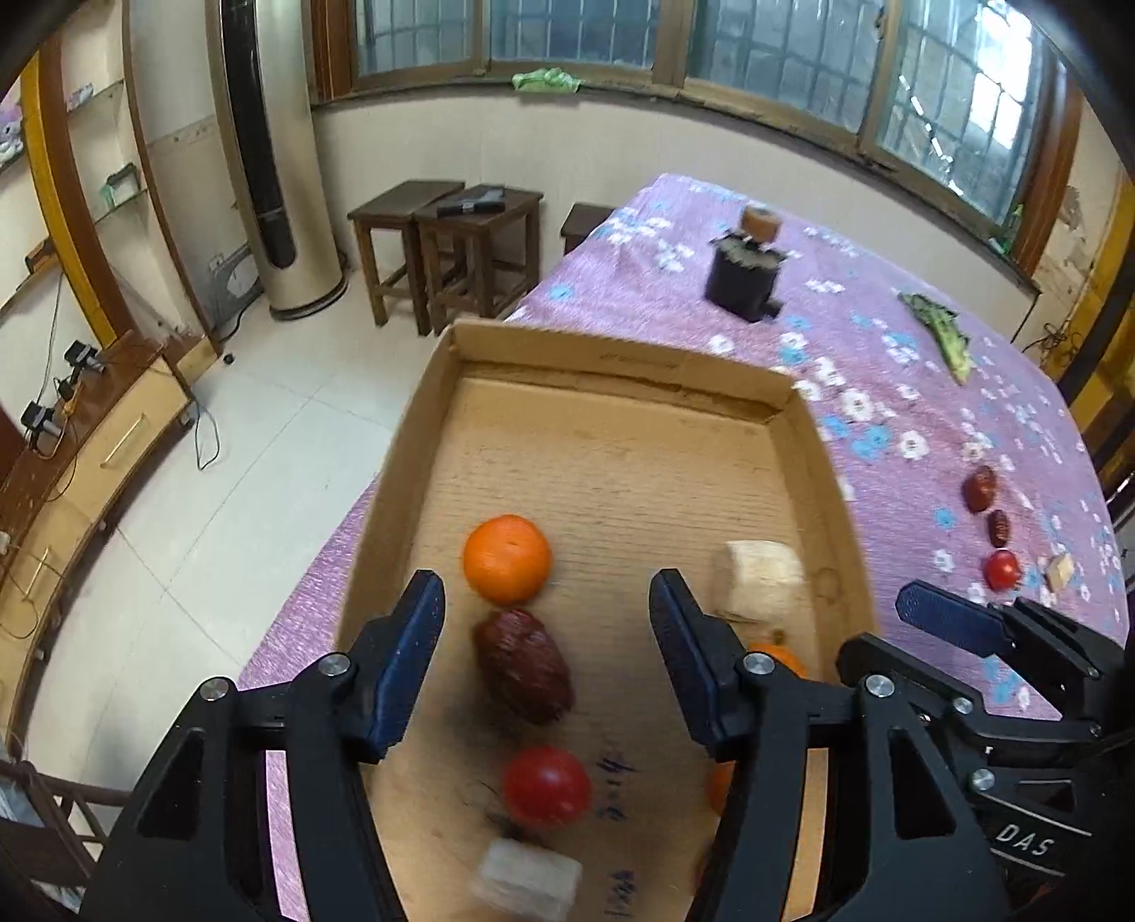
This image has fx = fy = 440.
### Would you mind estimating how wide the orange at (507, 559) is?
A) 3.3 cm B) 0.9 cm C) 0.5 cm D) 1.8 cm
A) 3.3 cm

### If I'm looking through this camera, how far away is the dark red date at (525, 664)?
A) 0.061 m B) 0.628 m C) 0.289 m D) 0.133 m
D) 0.133 m

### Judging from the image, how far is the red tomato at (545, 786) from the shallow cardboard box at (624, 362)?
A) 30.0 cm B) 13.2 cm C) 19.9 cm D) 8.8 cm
C) 19.9 cm

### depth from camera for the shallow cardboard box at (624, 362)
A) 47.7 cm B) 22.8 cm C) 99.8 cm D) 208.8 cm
B) 22.8 cm

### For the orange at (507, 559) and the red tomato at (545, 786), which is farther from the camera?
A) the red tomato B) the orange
B) the orange

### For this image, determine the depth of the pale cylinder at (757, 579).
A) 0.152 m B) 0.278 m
A) 0.152 m

